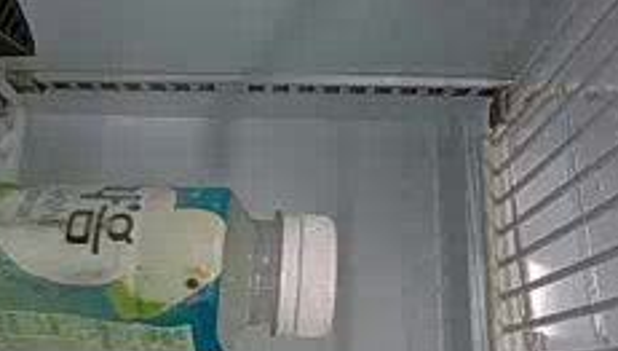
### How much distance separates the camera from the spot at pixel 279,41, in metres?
About 0.294 m

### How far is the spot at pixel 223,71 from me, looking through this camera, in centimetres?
About 31.9 cm

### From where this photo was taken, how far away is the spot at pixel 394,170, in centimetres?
About 35.3 cm

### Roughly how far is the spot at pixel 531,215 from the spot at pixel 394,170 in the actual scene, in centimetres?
About 9.2 cm

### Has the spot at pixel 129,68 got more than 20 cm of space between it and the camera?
Yep

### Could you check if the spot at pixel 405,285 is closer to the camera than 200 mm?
Nope

